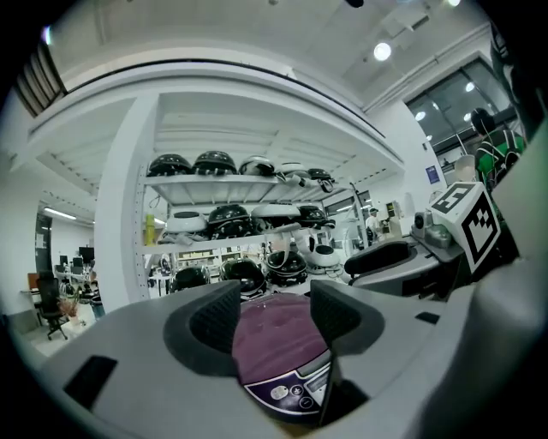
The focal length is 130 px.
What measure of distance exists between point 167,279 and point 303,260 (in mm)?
3729

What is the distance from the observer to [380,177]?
3.447 m

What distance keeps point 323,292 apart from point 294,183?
3.070ft

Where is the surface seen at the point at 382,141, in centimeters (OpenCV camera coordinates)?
(215.2, -154.7, 194.9)

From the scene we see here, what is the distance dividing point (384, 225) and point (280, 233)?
3.908 meters

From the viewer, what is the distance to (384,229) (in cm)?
314.7

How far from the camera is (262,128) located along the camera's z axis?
1580 millimetres

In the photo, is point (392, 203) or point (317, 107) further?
point (392, 203)

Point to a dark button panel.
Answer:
[287, 395]

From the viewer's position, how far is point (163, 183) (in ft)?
2.090

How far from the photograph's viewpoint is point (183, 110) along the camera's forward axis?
0.837 meters

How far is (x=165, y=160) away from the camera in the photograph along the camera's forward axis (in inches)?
24.77

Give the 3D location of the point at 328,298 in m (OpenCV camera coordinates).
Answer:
(0.034, 0.053, 0.072)

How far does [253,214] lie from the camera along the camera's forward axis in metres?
1.033

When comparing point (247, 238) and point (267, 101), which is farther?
point (267, 101)

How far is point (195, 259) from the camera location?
4602 millimetres

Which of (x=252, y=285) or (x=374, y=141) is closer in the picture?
(x=252, y=285)

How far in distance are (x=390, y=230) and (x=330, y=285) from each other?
437.5 centimetres
